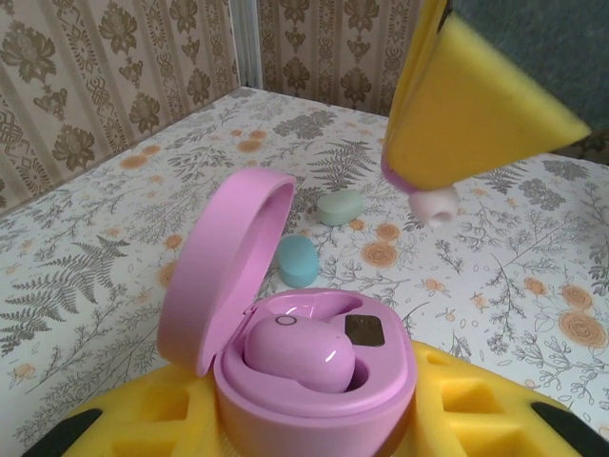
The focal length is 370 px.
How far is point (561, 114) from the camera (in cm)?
6.8
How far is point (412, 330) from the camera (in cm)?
34.4
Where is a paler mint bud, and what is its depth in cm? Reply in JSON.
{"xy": [340, 207], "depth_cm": 44.7}
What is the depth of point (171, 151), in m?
0.60
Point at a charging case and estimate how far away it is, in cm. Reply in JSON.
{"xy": [314, 419], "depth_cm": 5.6}
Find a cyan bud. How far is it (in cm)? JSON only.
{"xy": [298, 260], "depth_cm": 38.0}
